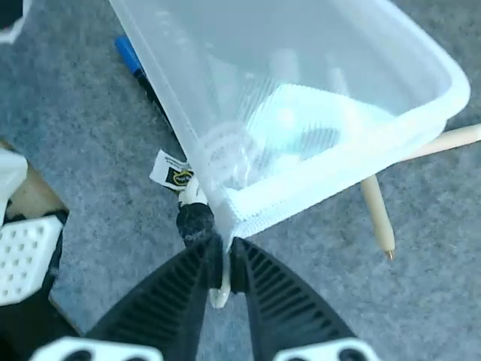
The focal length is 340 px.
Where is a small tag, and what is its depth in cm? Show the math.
Position in the image: (173, 173)
Endpoints: (164, 185), (177, 159)
Apparent size = √((177 - 164)² + (185 - 159)²) = 29 px
Actual size ≈ 2.0 cm
Distance = focal length × actual size / apparent size = 340 × 2.0 / 29 = 23.4 cm
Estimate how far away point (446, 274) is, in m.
0.245
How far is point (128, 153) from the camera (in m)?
0.237
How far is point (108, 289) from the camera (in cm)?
23.9
